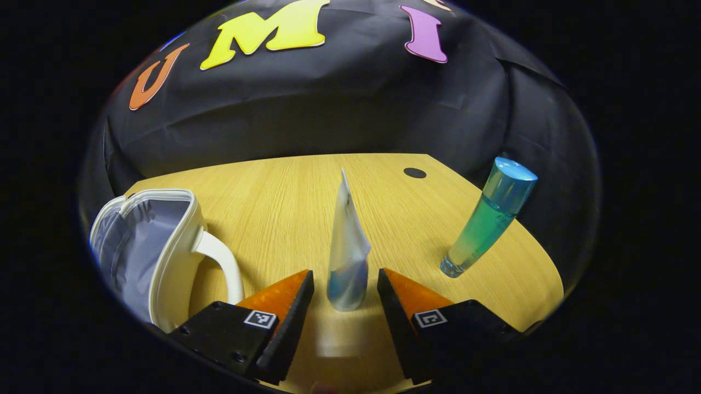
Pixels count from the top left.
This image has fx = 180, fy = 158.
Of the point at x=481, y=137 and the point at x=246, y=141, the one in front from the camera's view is the point at x=246, y=141.
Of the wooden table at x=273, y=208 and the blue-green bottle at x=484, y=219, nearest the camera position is the blue-green bottle.
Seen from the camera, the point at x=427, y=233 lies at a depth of 8.0 inches.
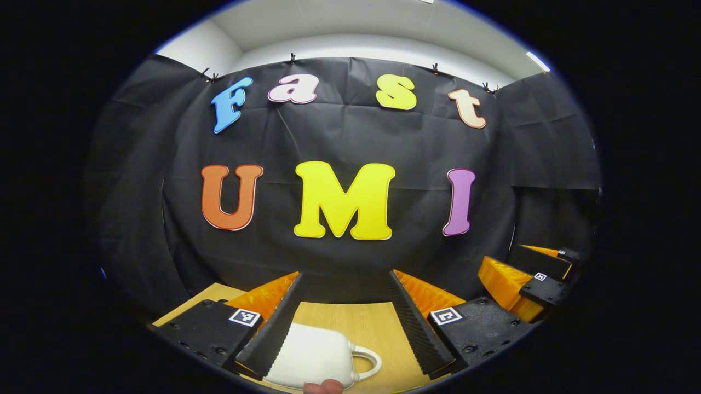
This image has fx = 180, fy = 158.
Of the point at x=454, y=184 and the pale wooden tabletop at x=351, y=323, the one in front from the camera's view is the pale wooden tabletop at x=351, y=323.
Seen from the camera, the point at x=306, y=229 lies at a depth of 22.4 inches.
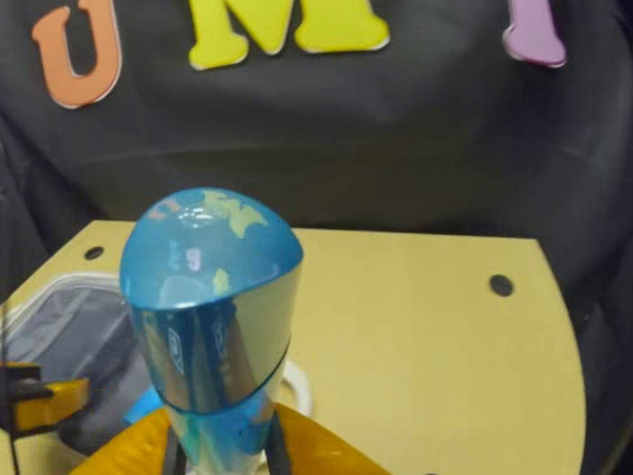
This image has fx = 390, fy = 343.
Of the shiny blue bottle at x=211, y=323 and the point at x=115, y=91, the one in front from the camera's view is the shiny blue bottle at x=211, y=323.
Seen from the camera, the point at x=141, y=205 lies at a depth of 32.9 inches.
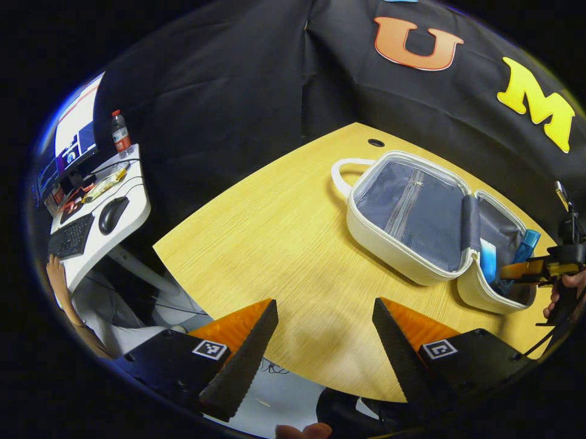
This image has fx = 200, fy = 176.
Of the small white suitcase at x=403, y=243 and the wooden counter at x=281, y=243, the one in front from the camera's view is the small white suitcase.
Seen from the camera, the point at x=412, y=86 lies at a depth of 15.3 inches.
